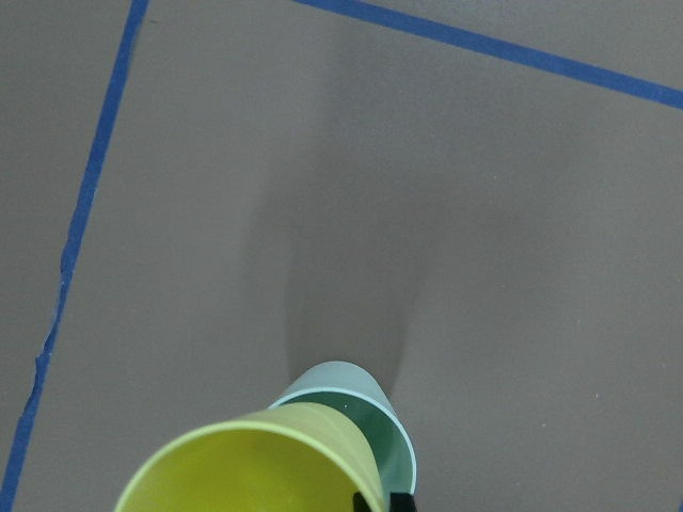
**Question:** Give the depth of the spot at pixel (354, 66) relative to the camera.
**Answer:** 29.3 centimeters

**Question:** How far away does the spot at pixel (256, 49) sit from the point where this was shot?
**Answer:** 29.4 centimeters

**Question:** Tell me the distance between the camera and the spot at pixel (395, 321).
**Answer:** 29.9 centimeters

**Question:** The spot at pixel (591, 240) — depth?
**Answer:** 29.3 centimeters

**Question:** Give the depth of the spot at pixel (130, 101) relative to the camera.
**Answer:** 29.9 centimeters

